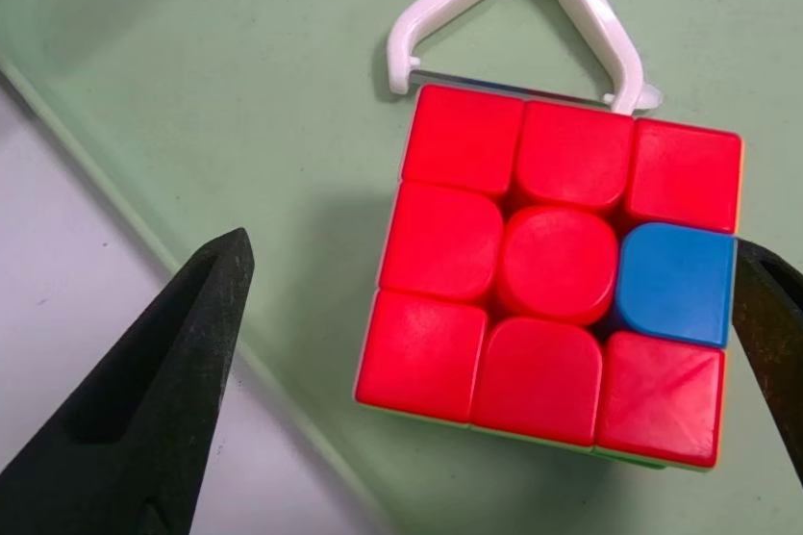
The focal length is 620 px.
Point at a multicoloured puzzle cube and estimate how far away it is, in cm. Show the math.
Pixel: (548, 327)
Endpoints: (386, 247), (730, 305)
Size in the image = sqrt((730 - 386)^2 + (305 - 247)^2) = 349 px
True size ≈ 5.4 cm
Distance from the camera = focal length * true size / size in the image = 620 * 5.4 / 349 = 9.6 cm
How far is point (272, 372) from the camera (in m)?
0.150
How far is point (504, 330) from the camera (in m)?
0.095
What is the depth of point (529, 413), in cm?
9.2
